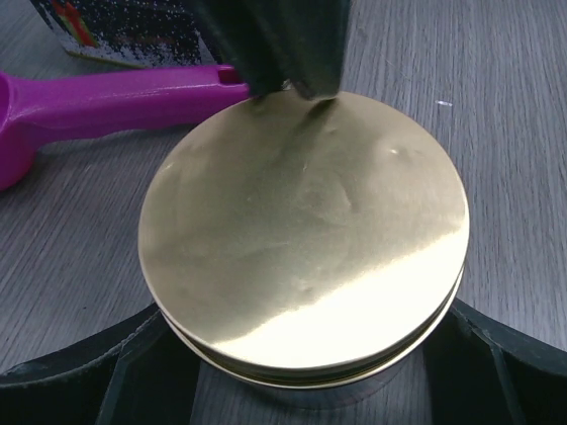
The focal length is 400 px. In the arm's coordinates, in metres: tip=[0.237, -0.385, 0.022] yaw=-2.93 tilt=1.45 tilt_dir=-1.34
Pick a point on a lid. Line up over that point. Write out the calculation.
Lid: pixel (304, 225)
Going straight down, the gripper lands at: (315, 293)
Gap right in the picture ≈ 0.006 m (as if seen from straight overhead; perspective puts the point's pixel left of the landing spot)
Gap up in the picture ≈ -0.010 m (as if seen from straight overhead; perspective puts the point's pixel above the landing spot)
Picture right, in the arm's axes = (cos(yaw), sin(yaw)) = (cos(-2.93), sin(-2.93)) = (-0.978, -0.210)
Picture up, in the arm's axes = (-sin(yaw), cos(yaw)) = (0.210, -0.978)
Move = gap right * picture right + gap up * picture up = 0.006 * (-0.978, -0.210) + (-0.010) * (0.210, -0.978) = (-0.008, 0.009) m
Target = tip + move = (0.237, -0.385) + (-0.008, 0.009) = (0.229, -0.376) m
Distance to move = sqrt((-0.008)^2 + 0.009^2) = 0.012 m
Lined up to begin with (within 0.02 m)? 0.012 < 0.02, so yes
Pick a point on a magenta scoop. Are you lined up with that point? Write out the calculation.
Magenta scoop: pixel (95, 105)
Going straight down, the gripper lands at: (315, 293)
Gap right in the picture ≈ -0.099 m
Gap up in the picture ≈ 0.087 m
Picture right, in the arm's axes = (cos(yaw), sin(yaw)) = (cos(-2.93), sin(-2.93)) = (-0.978, -0.210)
Picture up, in the arm's axes = (-sin(yaw), cos(yaw)) = (0.210, -0.978)
Move = gap right * picture right + gap up * picture up = -0.099 * (-0.978, -0.210) + 0.087 * (0.210, -0.978) = (0.115, -0.064) m
Target = tip + move = (0.237, -0.385) + (0.115, -0.064) = (0.352, -0.449) m
Distance to move = sqrt(0.115^2 + (-0.064)^2) = 0.132 m
Lined up (within 0.02 m)? 0.132 >= 0.02, so no
